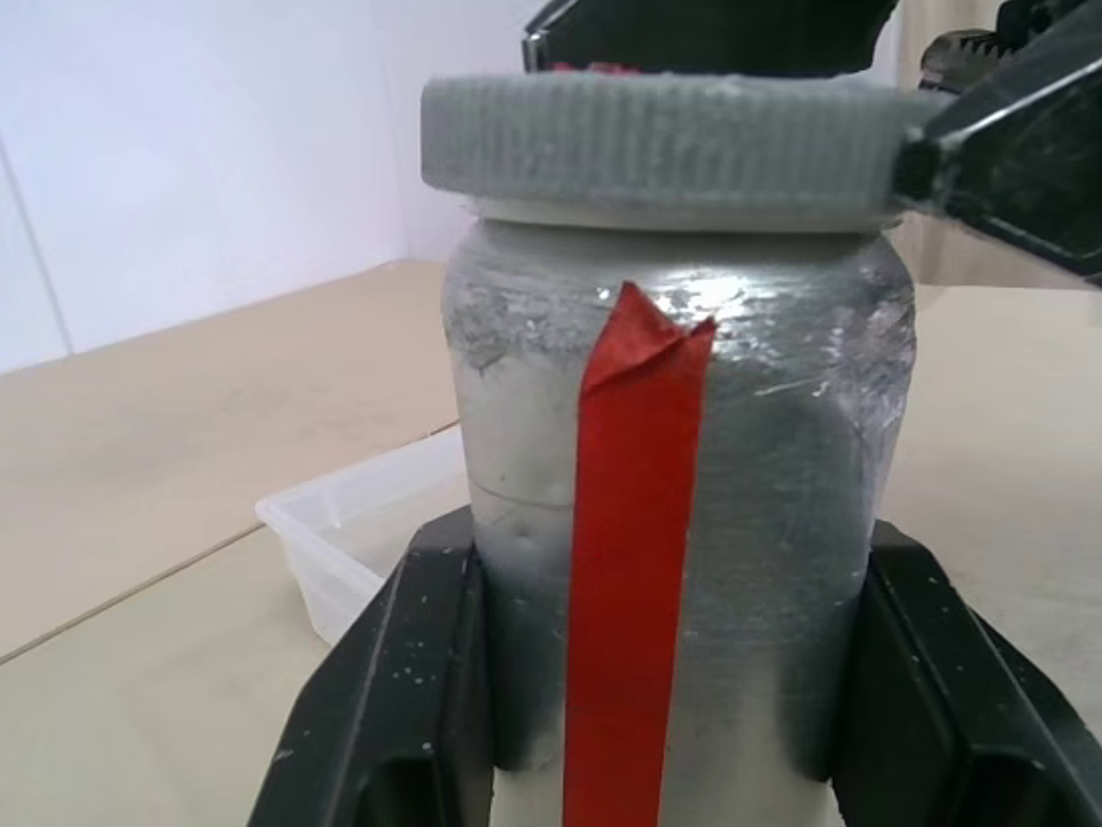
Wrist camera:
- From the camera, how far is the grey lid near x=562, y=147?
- around 5.9 centimeters
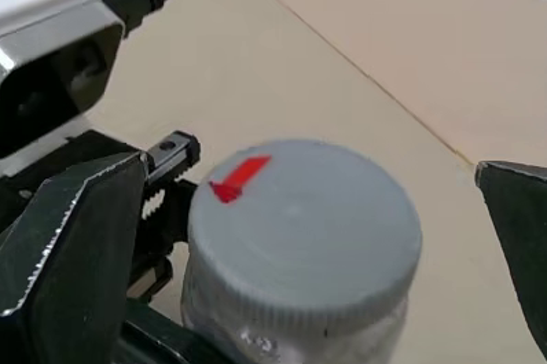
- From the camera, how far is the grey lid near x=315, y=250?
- around 11.2 centimeters
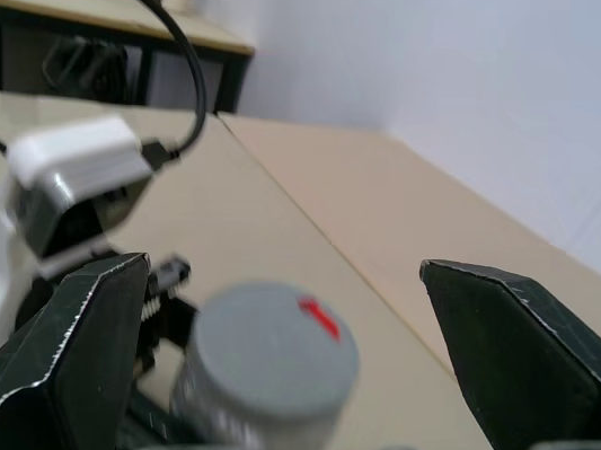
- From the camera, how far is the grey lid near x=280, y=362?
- around 13.1 centimeters
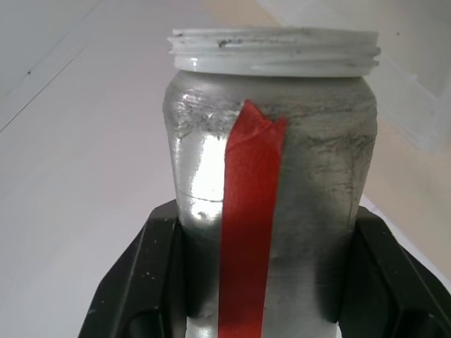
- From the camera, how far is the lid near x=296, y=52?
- around 6.0 centimeters
